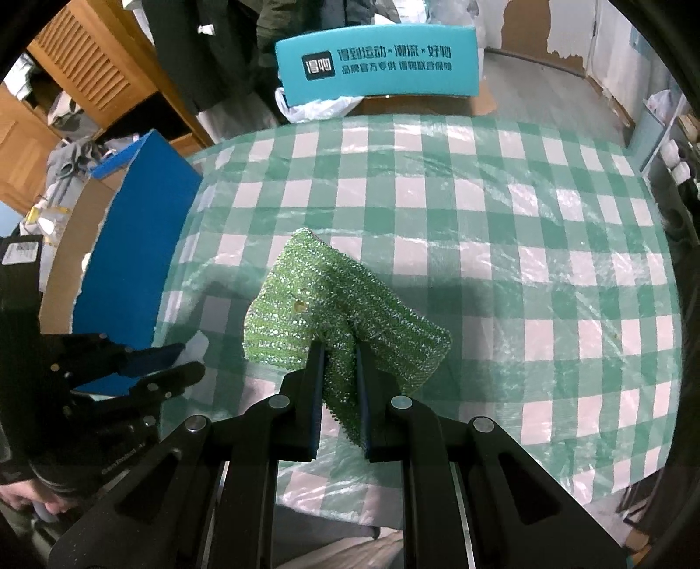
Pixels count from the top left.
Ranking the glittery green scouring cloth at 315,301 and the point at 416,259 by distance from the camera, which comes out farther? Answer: the point at 416,259
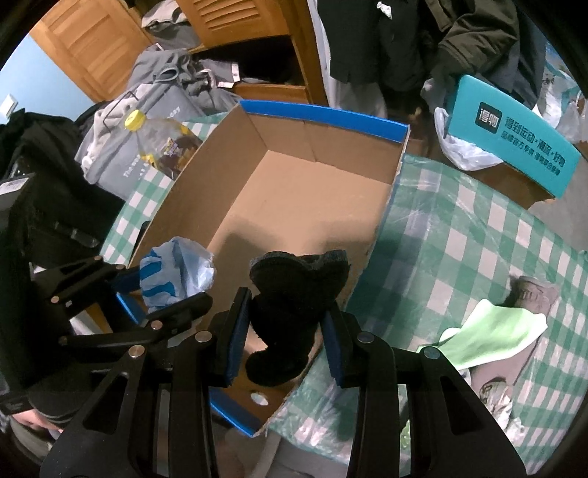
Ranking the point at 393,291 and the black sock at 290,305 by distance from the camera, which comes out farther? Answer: the point at 393,291
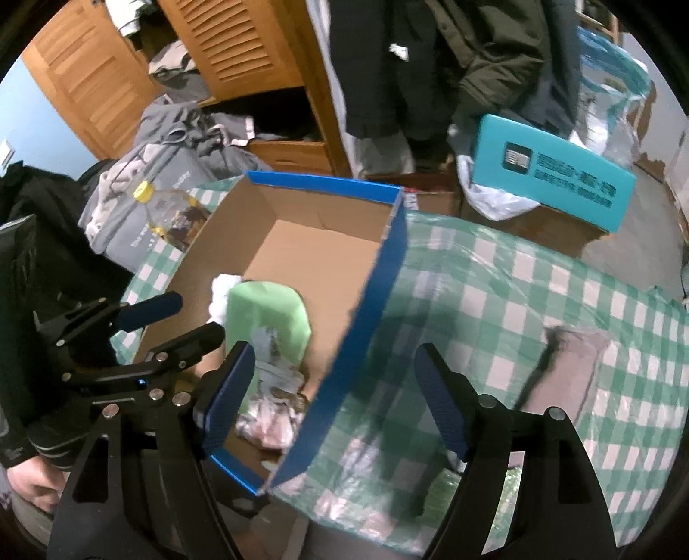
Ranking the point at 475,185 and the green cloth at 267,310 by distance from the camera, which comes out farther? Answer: the point at 475,185
